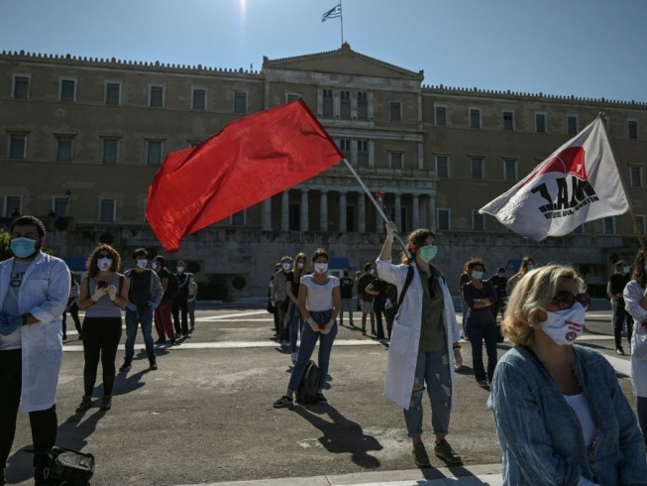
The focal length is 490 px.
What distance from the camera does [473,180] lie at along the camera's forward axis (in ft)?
149

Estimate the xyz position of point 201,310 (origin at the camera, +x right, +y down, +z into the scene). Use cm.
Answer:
(-494, 275, 1974)

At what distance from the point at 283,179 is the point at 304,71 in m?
38.9

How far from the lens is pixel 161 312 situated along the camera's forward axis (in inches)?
410

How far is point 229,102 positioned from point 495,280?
3494 cm

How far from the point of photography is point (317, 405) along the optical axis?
5.91 m

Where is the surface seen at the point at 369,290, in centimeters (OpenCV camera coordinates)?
(87, 90, 933)

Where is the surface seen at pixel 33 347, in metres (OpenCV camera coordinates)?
(-2.21, 0.80, 3.71)

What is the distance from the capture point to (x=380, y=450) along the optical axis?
435 cm

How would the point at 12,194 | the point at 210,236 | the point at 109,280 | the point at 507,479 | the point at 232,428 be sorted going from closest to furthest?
the point at 507,479, the point at 232,428, the point at 109,280, the point at 210,236, the point at 12,194

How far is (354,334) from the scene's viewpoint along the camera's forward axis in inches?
493

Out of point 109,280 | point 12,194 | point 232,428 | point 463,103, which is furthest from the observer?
point 463,103

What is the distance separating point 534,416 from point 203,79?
43186 mm

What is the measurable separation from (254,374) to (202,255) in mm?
21346

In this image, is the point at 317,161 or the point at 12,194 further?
the point at 12,194

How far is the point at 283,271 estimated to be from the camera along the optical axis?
1064cm

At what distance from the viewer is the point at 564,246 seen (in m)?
33.2

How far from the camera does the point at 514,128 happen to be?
153ft

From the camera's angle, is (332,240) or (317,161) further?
(332,240)

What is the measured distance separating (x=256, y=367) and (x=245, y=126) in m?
4.32

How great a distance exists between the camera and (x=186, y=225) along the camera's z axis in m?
5.01

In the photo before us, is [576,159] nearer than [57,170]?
Yes

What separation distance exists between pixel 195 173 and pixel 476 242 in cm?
2938
